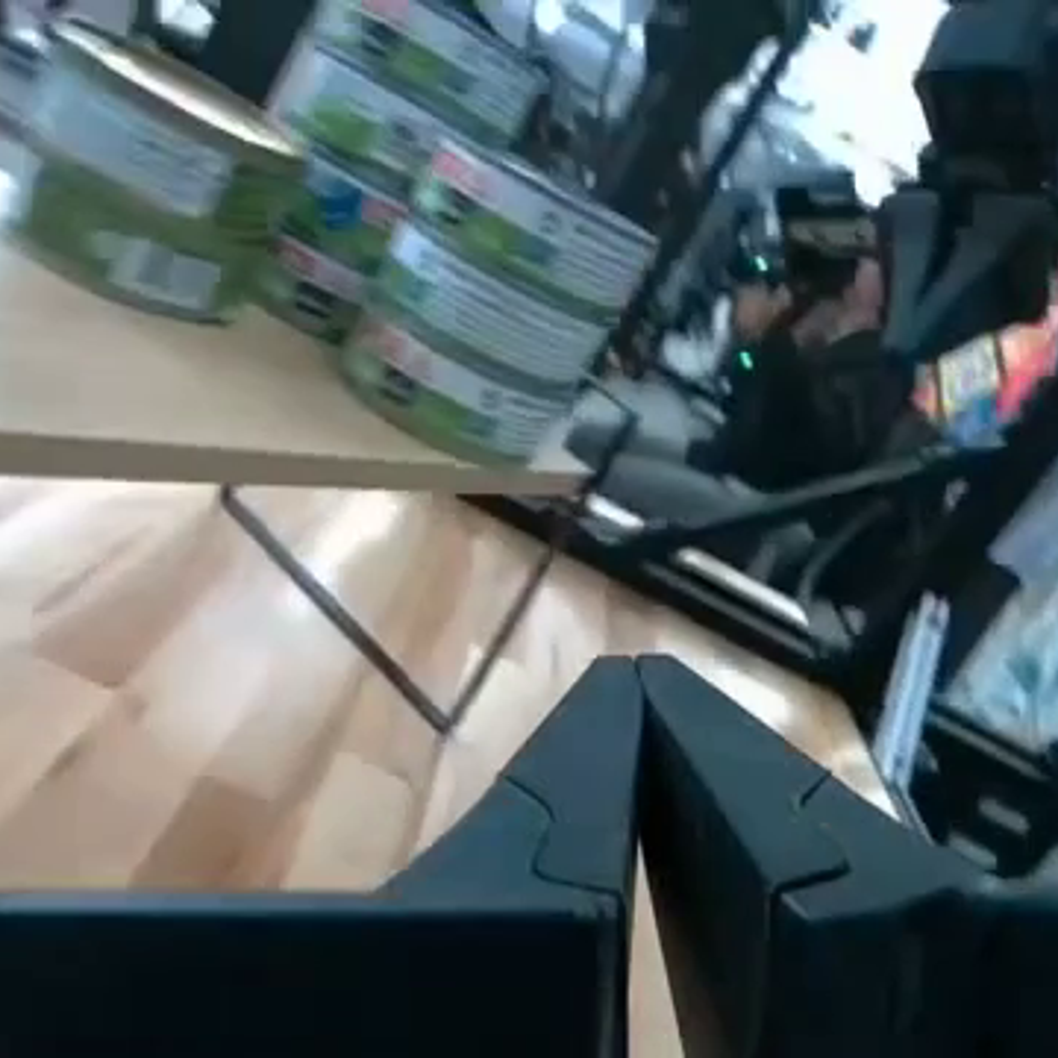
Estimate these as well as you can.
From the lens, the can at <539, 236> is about 0.31 meters away.
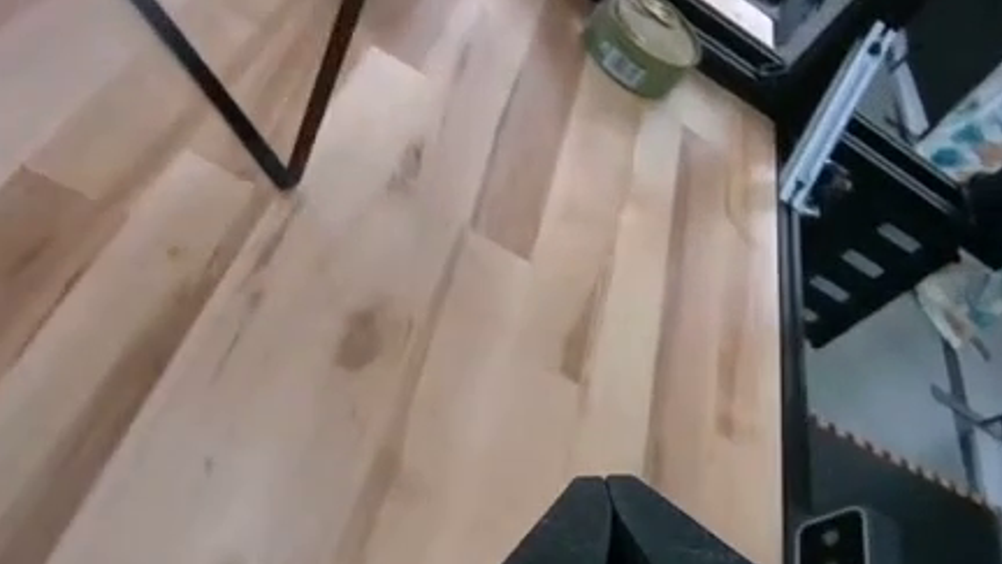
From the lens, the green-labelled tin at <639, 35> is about 0.55 meters away.
